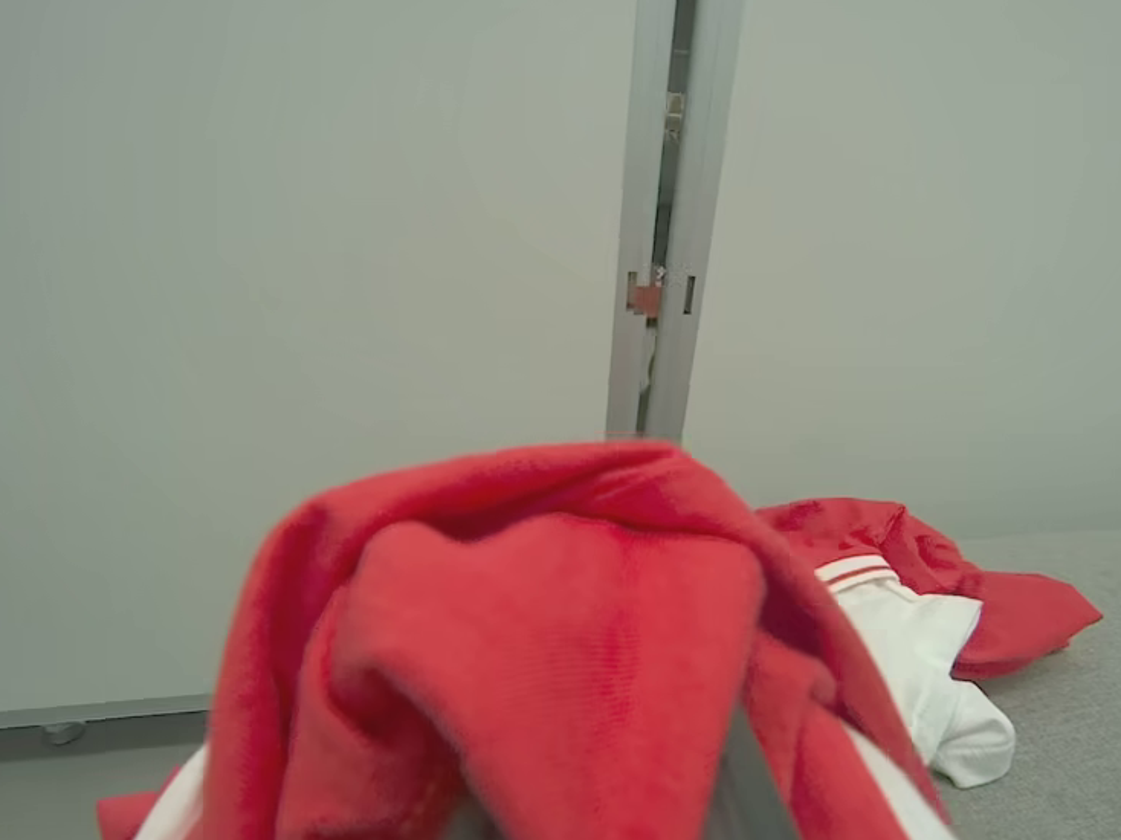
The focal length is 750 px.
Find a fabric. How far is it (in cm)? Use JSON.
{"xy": [917, 626], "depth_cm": 36.8}
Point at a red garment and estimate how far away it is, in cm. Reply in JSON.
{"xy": [1039, 611], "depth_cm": 39.3}
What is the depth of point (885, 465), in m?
0.827
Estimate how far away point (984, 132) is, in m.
0.694
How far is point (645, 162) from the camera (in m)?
0.641
